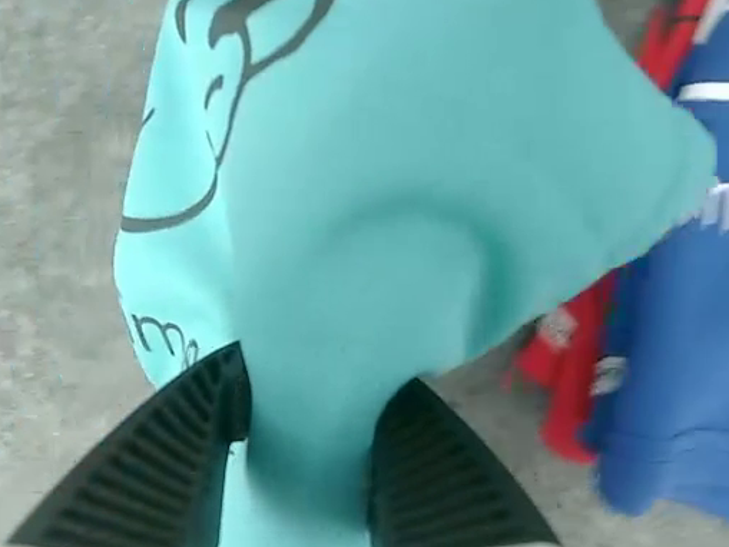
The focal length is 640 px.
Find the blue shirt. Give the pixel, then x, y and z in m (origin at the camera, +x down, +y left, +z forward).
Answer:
[715,327], at (0.016, -0.105, 0.199)

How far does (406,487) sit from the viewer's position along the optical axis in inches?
3.68

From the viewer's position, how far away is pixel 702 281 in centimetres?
19.6

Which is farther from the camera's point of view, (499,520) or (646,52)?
(646,52)

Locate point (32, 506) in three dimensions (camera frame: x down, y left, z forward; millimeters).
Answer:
(92, 131, 253)

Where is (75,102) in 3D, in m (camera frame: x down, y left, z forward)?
(-0.057, 0.097, 0.213)

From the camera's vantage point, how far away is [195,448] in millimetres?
98

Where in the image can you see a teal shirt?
(413, 156)

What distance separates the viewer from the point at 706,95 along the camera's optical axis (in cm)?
18.4

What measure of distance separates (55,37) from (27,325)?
10.2 centimetres

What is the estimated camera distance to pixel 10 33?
0.207 meters

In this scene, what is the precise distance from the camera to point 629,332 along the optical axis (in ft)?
0.687

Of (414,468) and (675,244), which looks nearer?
(414,468)

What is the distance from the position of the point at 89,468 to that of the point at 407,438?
4.7 centimetres

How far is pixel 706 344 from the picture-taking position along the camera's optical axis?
7.88 inches

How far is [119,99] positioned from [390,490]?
0.564 feet

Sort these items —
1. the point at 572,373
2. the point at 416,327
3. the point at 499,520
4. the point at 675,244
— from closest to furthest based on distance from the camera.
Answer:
1. the point at 499,520
2. the point at 416,327
3. the point at 675,244
4. the point at 572,373

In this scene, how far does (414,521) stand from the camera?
8.8cm

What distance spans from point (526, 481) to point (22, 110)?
0.225 m
